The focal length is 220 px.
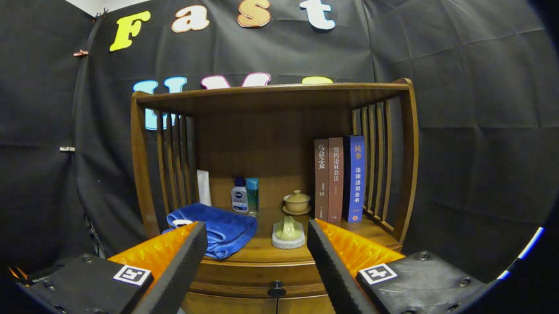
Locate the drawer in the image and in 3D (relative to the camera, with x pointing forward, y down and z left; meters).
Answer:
(259,281), at (0.398, 0.316, 0.033)

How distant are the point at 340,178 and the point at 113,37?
1618mm

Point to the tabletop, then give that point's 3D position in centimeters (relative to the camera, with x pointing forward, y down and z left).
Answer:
[263,252], at (43.6, 24.4, 3.0)

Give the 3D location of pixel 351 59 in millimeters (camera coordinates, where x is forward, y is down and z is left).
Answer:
(1103, -635, -437)

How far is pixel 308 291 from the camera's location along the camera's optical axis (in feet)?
1.290

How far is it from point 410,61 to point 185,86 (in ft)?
3.966

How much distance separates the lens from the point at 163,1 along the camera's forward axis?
37.46 inches

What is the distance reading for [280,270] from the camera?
0.393 meters

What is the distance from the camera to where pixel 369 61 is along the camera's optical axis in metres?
1.111

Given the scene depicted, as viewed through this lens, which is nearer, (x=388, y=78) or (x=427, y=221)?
(x=427, y=221)

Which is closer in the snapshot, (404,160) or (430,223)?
(404,160)

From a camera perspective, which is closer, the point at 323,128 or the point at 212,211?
the point at 212,211

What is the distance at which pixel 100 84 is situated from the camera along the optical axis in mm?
906

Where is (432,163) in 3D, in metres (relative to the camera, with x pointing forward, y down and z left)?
(0.829, 0.059, -0.711)

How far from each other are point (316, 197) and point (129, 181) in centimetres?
101.6

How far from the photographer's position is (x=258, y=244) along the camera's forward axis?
1.548ft

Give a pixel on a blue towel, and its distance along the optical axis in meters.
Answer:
(220, 227), 0.449 meters

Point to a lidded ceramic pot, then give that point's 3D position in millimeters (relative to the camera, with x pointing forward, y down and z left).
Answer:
[297, 201], at (636, 152, -54)

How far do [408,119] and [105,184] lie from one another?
142.2cm

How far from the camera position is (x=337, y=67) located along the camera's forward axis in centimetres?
109.9

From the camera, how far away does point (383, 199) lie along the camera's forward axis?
0.488m
